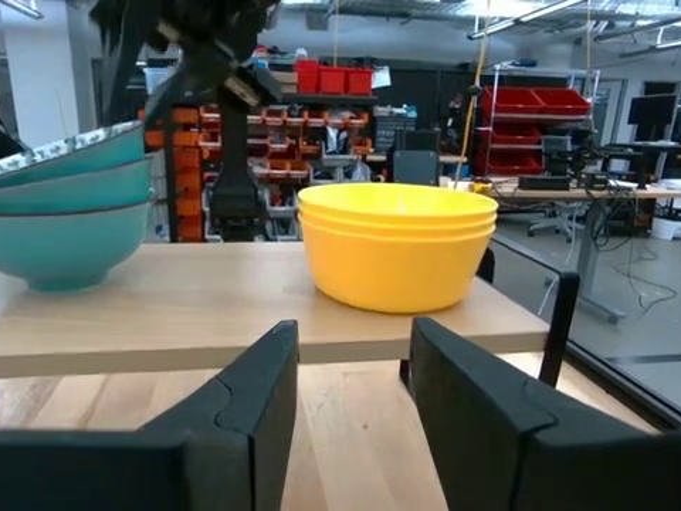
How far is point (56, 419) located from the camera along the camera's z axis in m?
0.38

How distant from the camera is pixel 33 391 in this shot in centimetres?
41.5

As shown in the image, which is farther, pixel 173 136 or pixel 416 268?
pixel 173 136

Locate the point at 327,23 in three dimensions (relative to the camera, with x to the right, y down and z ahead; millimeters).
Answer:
(-146, -2361, 4633)

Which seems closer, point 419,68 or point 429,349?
point 429,349

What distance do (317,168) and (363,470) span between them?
2.21 m

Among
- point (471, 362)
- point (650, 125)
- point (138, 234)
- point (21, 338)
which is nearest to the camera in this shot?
point (471, 362)

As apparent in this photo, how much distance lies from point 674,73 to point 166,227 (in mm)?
5312

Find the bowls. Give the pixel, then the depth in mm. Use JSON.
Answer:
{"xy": [400, 267], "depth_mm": 250}

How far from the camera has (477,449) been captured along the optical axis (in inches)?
2.88

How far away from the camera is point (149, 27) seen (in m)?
0.29

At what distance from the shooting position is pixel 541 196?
2462mm

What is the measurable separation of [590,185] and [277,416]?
2.93 metres

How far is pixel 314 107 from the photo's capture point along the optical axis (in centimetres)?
239.6

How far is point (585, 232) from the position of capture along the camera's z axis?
2.85 meters

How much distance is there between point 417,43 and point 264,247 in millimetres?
4966

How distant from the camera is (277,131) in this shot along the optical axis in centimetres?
240.6

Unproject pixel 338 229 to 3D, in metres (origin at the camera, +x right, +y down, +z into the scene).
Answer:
(-0.002, -0.015, 0.257)
